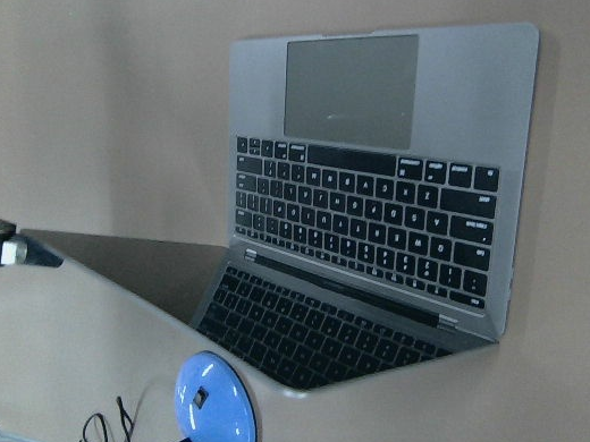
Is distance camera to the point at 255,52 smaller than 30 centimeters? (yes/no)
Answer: No
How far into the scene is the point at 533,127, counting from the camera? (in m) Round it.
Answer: It's 0.33 meters away.
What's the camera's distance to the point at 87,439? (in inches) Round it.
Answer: I'd say 36 inches.
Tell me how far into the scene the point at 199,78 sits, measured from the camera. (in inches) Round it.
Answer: The camera is 22 inches from the point at 199,78.
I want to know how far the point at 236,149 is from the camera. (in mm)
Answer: Somewhere near 532 millimeters.
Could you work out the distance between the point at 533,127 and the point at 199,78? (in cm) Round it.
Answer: About 37 centimeters.
